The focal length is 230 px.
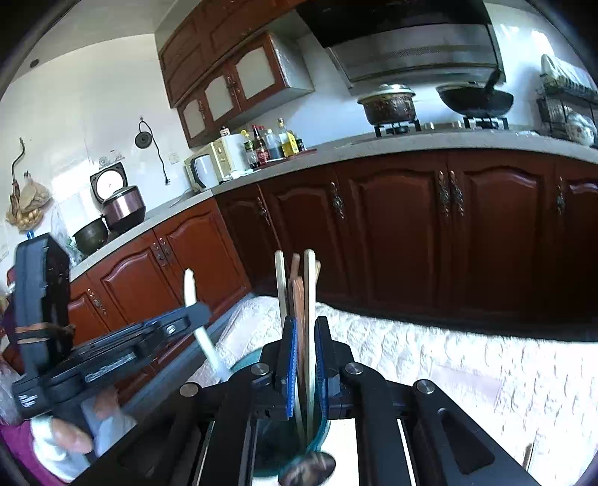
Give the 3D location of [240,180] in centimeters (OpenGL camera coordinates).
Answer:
(-30.0, 42.3, -106.8)

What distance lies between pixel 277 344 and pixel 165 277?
1.172m

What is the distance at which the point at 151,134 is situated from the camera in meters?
1.281

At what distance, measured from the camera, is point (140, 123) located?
3.883 feet

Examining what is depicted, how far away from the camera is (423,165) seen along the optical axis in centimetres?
60.3

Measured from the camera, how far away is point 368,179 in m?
0.740

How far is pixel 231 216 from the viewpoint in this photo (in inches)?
49.67

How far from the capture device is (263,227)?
1159 mm

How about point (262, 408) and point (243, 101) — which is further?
point (243, 101)

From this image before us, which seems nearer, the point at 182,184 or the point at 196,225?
the point at 196,225

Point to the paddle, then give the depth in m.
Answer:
(190, 289), 0.175 m

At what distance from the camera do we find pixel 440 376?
220mm

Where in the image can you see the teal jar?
(318,437)

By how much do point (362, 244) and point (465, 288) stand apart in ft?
1.508

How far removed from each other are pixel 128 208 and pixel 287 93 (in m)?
1.077

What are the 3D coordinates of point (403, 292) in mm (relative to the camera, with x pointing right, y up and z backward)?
(431, -115, -901)

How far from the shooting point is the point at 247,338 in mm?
389

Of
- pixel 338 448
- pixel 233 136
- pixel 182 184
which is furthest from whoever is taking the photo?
pixel 182 184

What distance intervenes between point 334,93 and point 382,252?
0.995 meters
